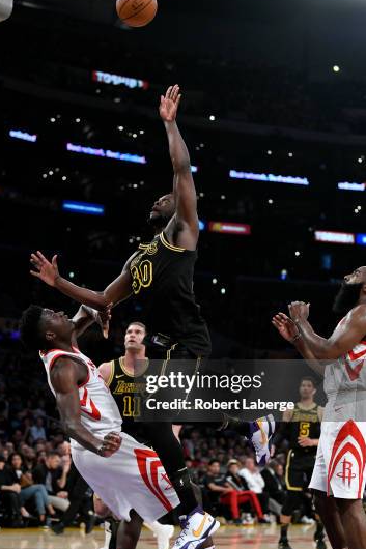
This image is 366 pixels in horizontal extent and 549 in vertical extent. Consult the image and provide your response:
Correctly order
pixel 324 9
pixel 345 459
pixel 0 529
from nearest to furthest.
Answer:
1. pixel 345 459
2. pixel 0 529
3. pixel 324 9

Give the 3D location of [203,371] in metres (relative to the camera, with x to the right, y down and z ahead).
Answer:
(0.16, 0.74, 6.46)

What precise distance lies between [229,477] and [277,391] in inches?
140

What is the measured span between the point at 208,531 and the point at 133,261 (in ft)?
6.97

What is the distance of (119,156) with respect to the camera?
1452 inches

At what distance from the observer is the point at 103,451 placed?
5697 mm

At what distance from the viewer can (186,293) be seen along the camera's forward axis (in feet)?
21.0

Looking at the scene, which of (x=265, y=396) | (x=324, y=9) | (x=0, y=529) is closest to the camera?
(x=0, y=529)

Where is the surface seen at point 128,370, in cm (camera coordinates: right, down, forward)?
(-51, 89, 793)

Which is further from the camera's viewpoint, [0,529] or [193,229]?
[0,529]

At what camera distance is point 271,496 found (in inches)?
713

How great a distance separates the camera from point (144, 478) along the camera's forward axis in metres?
6.45

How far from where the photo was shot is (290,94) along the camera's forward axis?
1496 inches

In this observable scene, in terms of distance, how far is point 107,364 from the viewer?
8.24 meters

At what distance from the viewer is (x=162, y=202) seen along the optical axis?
6620mm

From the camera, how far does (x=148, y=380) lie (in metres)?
6.62

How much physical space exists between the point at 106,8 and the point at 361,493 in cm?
3452

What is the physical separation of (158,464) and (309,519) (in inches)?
538

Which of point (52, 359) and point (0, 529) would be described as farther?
point (0, 529)

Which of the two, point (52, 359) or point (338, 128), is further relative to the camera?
point (338, 128)

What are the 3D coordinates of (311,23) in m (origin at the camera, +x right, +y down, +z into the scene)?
(6.06, -11.85, 40.31)

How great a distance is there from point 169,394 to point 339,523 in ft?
5.45

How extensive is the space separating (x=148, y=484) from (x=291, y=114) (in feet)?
108
